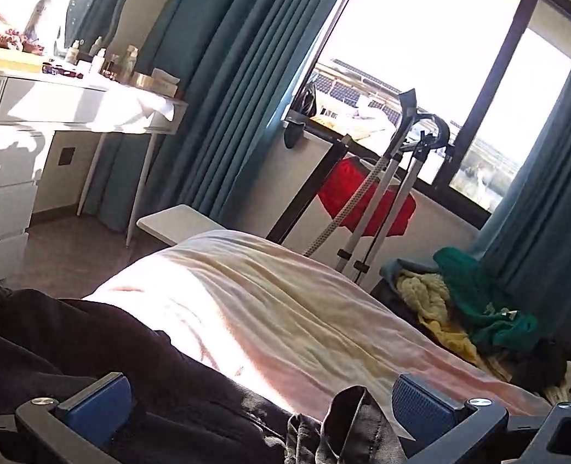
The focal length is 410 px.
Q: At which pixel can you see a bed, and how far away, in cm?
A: (302, 315), 63 cm
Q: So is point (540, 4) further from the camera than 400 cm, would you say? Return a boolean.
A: false
